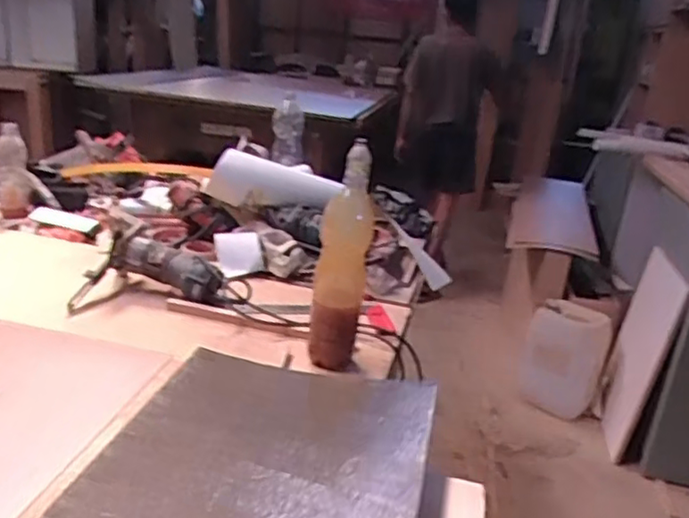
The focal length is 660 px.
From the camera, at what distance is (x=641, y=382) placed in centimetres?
268.7

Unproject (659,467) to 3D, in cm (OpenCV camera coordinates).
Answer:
(112.9, 74.8, 237.2)

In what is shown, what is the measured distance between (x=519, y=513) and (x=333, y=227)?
1494 millimetres

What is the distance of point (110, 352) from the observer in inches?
34.73

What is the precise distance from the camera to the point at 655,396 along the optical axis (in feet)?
8.122

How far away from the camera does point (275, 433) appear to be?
775 millimetres

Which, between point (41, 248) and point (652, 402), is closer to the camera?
point (41, 248)

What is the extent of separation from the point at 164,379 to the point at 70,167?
1.185m

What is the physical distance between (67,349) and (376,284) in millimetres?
730

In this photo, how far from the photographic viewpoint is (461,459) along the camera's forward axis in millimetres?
2218

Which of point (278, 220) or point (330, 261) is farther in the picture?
point (278, 220)

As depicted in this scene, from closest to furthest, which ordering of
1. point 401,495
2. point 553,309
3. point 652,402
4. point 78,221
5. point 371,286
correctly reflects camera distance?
1. point 401,495
2. point 371,286
3. point 78,221
4. point 652,402
5. point 553,309

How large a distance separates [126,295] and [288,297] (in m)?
0.323

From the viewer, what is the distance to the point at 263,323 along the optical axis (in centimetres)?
121.7

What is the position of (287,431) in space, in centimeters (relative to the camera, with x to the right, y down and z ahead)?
(-6.7, 20.3, 77.7)

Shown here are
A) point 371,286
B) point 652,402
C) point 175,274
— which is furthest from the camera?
point 652,402

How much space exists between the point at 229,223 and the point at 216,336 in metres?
0.483

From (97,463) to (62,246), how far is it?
3.154 feet

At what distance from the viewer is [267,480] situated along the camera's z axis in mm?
705

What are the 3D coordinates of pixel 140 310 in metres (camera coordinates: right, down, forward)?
(-0.382, 0.096, 1.239)

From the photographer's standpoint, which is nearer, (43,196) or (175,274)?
(175,274)

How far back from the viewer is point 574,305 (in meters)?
2.803

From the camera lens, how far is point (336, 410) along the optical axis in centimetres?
82.1
